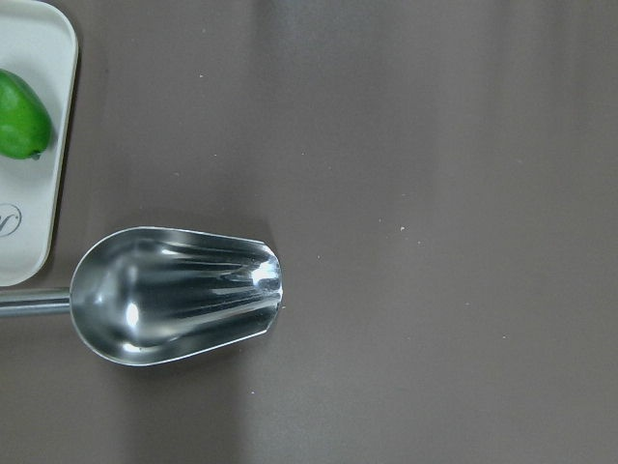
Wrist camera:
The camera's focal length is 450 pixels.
Input: What's the camera's distance to the spot at pixel (x=560, y=115)?
Output: 364 mm
Input: What distance separates the spot at pixel (x=528, y=392) from the camera?
Output: 360 mm
Input: How far back from the lens is the spot at pixel (x=521, y=92)?
Output: 363 mm
Input: Looking at this photo, what's the depth of the spot at pixel (x=507, y=290)?
Output: 361 mm
Input: how far is the spot at pixel (x=329, y=38) from the spot at pixel (x=560, y=115) in real life
Output: 198 mm
Input: From the camera, how far is the spot at pixel (x=349, y=123)?
Output: 359 mm
Input: If I'm looking through this camera, how far away is the spot at pixel (x=329, y=38)?
Output: 360 mm
